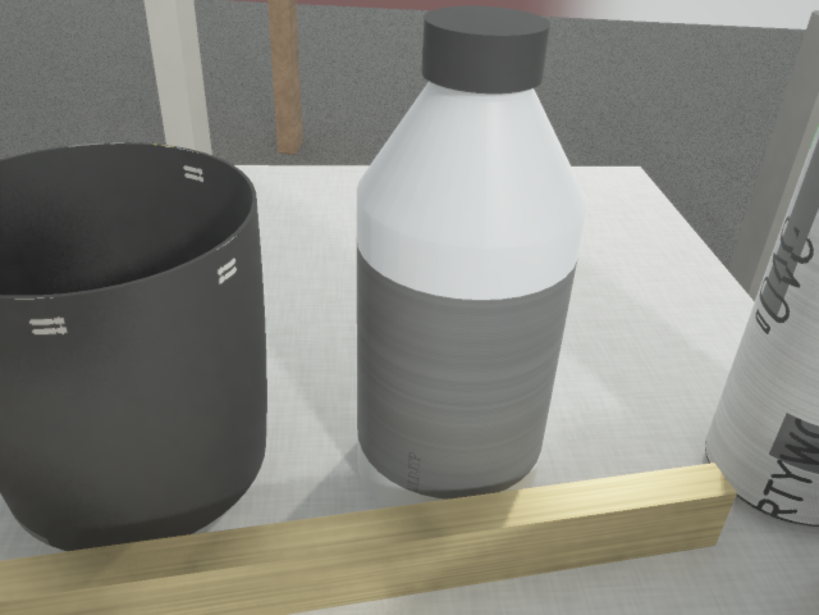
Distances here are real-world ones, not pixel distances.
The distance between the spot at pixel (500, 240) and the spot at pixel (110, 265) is 154 millimetres.
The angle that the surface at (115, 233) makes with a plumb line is 1°.
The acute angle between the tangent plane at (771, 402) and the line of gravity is 0°.
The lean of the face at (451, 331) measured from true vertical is 0°.
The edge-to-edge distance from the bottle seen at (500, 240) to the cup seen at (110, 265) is 28 millimetres.
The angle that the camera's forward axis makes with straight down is 56°.
